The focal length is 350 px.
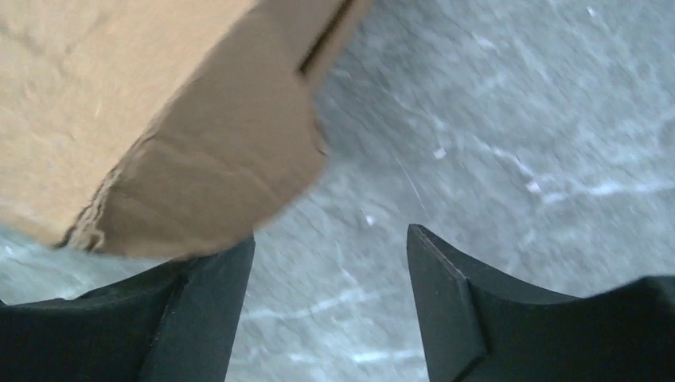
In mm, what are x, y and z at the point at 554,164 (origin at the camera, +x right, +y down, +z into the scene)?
(154, -18, 251)

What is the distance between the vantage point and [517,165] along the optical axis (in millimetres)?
248

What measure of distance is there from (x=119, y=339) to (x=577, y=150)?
292 mm

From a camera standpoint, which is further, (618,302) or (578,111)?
(578,111)

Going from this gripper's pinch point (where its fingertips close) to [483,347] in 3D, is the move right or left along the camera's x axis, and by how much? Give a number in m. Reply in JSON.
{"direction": "right", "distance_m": 0.033}

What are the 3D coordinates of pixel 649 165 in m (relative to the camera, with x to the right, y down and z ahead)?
(0.231, -0.018, 0.259)

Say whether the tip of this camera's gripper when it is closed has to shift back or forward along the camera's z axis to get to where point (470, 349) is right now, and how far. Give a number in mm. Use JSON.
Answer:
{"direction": "back", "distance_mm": 74}

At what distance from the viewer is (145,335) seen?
2.64 inches

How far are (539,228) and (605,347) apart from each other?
0.785ft

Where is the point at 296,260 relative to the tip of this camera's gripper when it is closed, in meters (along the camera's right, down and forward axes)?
(-0.026, 0.030, 0.086)

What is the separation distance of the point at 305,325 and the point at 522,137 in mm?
204

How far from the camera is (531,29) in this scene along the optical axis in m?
0.245

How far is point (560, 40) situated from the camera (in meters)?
0.248

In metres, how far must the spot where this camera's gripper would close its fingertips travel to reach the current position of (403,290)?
0.119

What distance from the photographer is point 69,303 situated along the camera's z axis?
0.065 meters

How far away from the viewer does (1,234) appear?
0.216 metres

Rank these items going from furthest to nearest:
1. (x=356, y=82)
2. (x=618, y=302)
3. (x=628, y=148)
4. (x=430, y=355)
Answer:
1. (x=628, y=148)
2. (x=356, y=82)
3. (x=430, y=355)
4. (x=618, y=302)

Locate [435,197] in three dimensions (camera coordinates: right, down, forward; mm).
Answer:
(64, 6, 243)

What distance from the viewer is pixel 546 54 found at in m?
0.247

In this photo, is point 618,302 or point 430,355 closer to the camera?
point 618,302

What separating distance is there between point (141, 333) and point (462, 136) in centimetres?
22.6

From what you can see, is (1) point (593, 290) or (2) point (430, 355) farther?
(1) point (593, 290)

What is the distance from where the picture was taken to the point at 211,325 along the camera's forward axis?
10.0 centimetres

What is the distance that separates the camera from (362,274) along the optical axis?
240 millimetres

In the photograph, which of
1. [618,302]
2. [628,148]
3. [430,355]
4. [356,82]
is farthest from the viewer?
[628,148]

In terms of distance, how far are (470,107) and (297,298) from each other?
18.0 cm

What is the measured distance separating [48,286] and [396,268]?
0.229 meters
